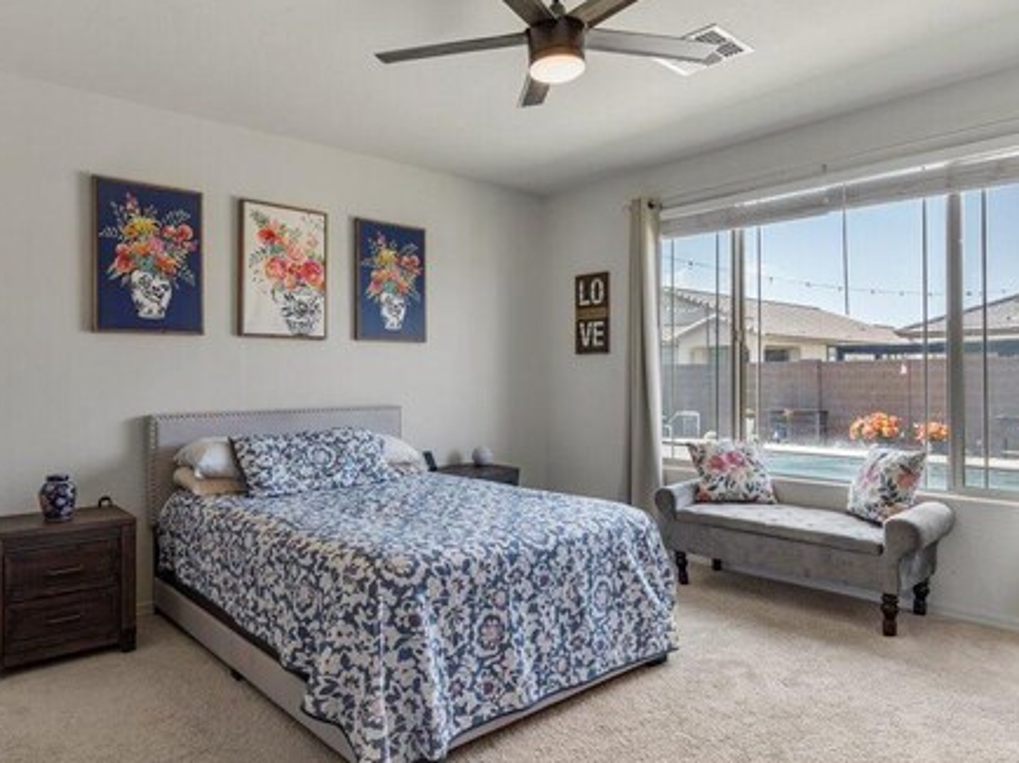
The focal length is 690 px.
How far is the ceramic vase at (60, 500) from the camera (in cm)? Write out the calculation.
Edges: (57, 473), (57, 521)
True size ≈ 21.8 cm
Size in pixels = 521 - 473 = 48 px
Distance = focal length * true size / size in pixels = 690 * 21.8 / 48 = 313.4 cm
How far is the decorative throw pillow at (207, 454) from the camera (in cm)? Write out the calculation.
Edges: (173, 458), (235, 458)
True size ≈ 31.7 cm
Size in pixels = 235 - 173 = 62 px
Distance = focal length * true size / size in pixels = 690 * 31.7 / 62 = 352.8 cm
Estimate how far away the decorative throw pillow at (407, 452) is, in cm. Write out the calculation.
Edges: (383, 446), (427, 464)
True size ≈ 30.0 cm
Size in pixels = sqrt((427 - 383)^2 + (464 - 446)^2) = 48 px
Distance = focal length * true size / size in pixels = 690 * 30.0 / 48 = 431.2 cm
